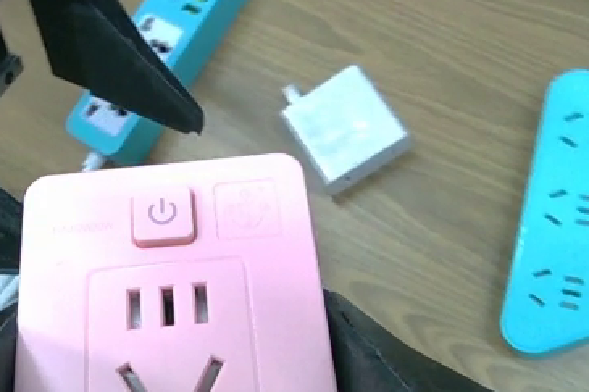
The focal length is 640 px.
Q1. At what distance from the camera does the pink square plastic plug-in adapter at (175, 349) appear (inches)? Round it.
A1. 5 inches

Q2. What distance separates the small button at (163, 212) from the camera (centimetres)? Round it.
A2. 13 centimetres

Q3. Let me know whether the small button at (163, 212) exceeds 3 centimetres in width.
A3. no

